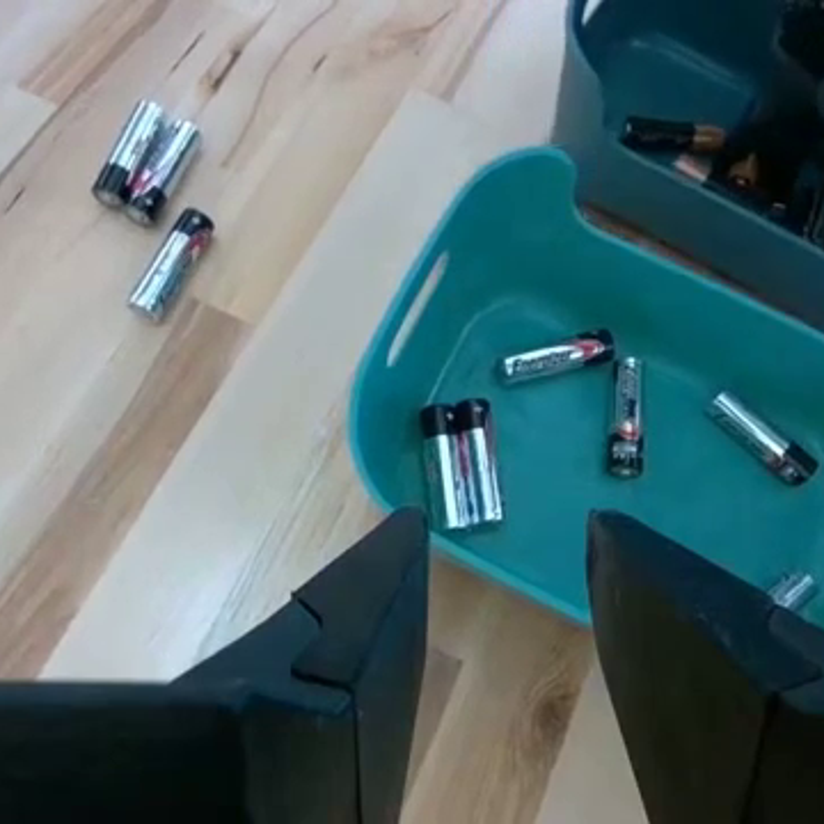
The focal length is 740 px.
Question: Taking max over x of the image's centre point and the silvery battery near <170, 159>, which would be picked, the centre or the object?
Answer: the centre

Question: Which way in the image should the dark battery near <628, 436> be dragged so it ends up nearer the silvery battery near <170, 159>, right or left?
Answer: left

Question: Would it be a mistake to describe the silver-and-black battery near <191, 236> as being to the left of the dark battery near <628, 436> in this photo?
Answer: no

Question: If rows were numbered upward starting from the bottom edge, which of the silver-and-black battery near <191, 236> or the dark battery near <628, 436> would be in a lower-numbered row?
Answer: the dark battery

